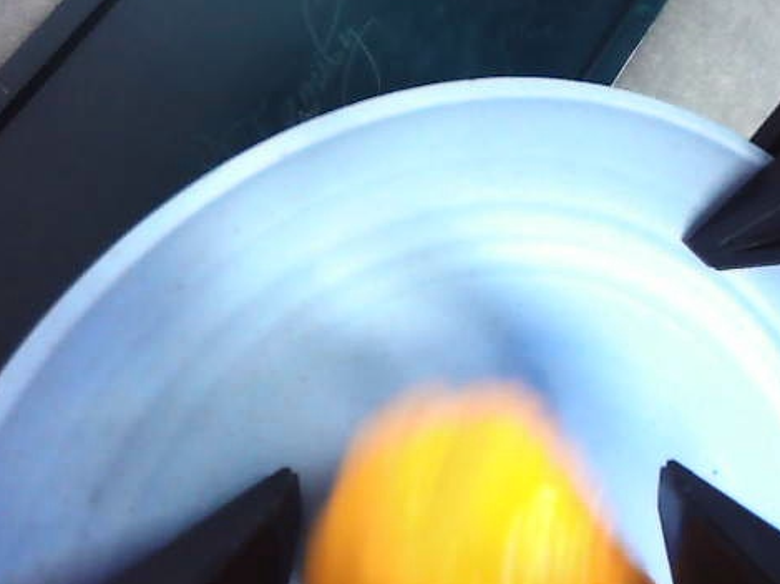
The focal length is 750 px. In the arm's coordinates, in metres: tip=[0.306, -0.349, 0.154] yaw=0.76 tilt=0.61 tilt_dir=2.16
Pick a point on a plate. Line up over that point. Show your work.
Plate: pixel (521, 223)
Going straight down, the gripper lands at: (488, 485)
Offset right in the picture ≈ 0.009 m
Offset up in the picture ≈ 0.051 m
Picture right, in the arm's axes = (cos(yaw), sin(yaw)) = (cos(0.76), sin(0.76)) = (0.725, 0.689)
Picture up, in the arm's axes = (-sin(yaw), cos(yaw)) = (-0.689, 0.725)
Move = offset right * picture right + offset up * picture up = 0.009 * (0.725, 0.689) + 0.051 * (-0.689, 0.725) = (-0.029, 0.043) m
New position = tip + move = (0.306, -0.349) + (-0.029, 0.043) = (0.277, -0.306) m
Length of the move = sqrt((-0.029)^2 + 0.043^2) = 0.052 m
Lined up already (within 0.02 m)? 0.052 >= 0.02, so no
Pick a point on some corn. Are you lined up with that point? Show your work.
Corn: pixel (470, 554)
Going straight down, the gripper lands at: (488, 485)
Offset right in the picture ≈ -0.005 m
Offset up in the picture ≈ -0.009 m
Picture right, in the arm's axes = (cos(yaw), sin(yaw)) = (cos(0.76), sin(0.76)) = (0.725, 0.689)
Picture up, in the arm's axes = (-sin(yaw), cos(yaw)) = (-0.689, 0.725)
Move = offset right * picture right + offset up * picture up = -0.005 * (0.725, 0.689) + (-0.009) * (-0.689, 0.725) = (0.003, -0.010) m
New position = tip + move = (0.306, -0.349) + (0.003, -0.010) = (0.309, -0.359) m
Length of the move = sqrt(0.003^2 + (-0.010)^2) = 0.010 m
Lined up (within 0.02 m)? 0.010 < 0.02, so yes
